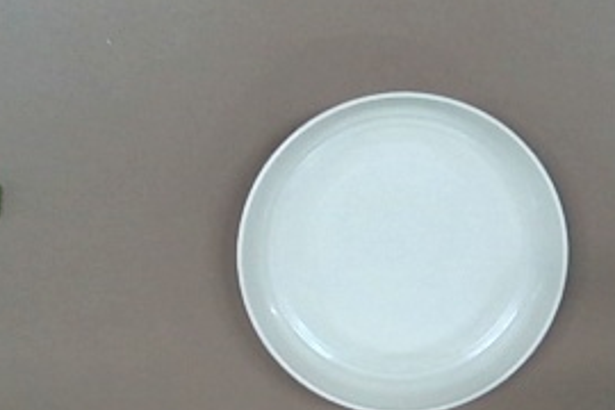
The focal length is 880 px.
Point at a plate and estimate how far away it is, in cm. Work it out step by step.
Position in the image: (402, 231)
Edge pixels: (238, 255), (566, 255)
Size in pixels = 566 - 238 = 328 px
Actual size ≈ 19.8 cm
Distance = focal length * actual size / size in pixels = 880 * 19.8 / 328 = 53.1 cm
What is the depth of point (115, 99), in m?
0.533
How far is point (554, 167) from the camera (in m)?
0.540
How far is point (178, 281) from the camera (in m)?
0.558
